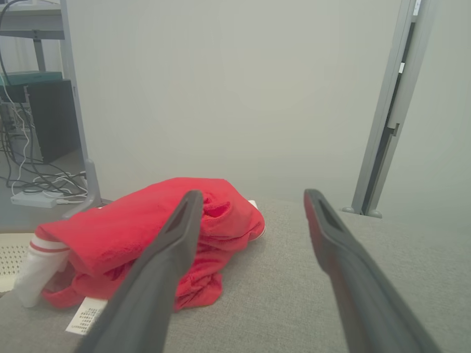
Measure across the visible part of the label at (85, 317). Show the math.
Actual span ≈ 3.3 cm
Endpoints: (75, 333), (97, 299)
Span in the image = √((97 - 75)² + (333 - 299)²) = 40 px
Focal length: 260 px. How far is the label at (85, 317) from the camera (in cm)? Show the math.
Distance from the camera = focal length · actual span / span in the image = 260 · 3.3 / 40 = 21.4 cm
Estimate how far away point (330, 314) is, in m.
0.257
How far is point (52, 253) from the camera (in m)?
0.224
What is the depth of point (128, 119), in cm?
85.6
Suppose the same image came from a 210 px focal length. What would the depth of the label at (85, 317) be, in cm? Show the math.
Distance from the camera = focal length · actual span / span in the image = 210 · 3.3 / 40 = 17.3 cm
